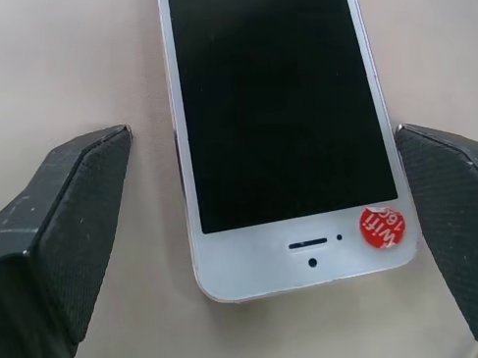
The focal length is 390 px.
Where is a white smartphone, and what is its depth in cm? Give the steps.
Location: (296, 190)
Edge pixels: (171, 98), (374, 67)
Size in pixels = √((374 − 171)² + (98 − 67)²) = 205 px
Real size ≈ 5.7 cm
Distance = focal length × real size / size in pixels = 390 × 5.7 / 205 = 10.8 cm
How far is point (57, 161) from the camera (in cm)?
7.1
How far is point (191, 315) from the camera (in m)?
0.100
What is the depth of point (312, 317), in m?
0.104
